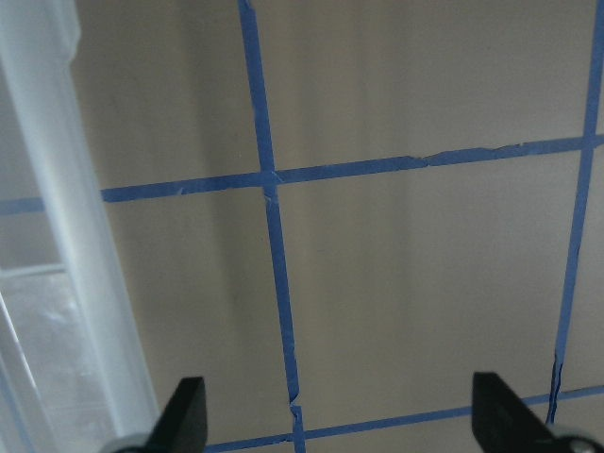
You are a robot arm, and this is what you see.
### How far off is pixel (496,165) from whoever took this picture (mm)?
Roughly 321 mm.

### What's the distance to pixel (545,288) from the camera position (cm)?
About 36.3 cm from the camera.

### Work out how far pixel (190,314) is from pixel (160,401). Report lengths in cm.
8.7 cm

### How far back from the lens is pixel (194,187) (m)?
Estimated at 0.305 m.

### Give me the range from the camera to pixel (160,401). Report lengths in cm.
36.3 cm.

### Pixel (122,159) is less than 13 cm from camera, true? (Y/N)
N

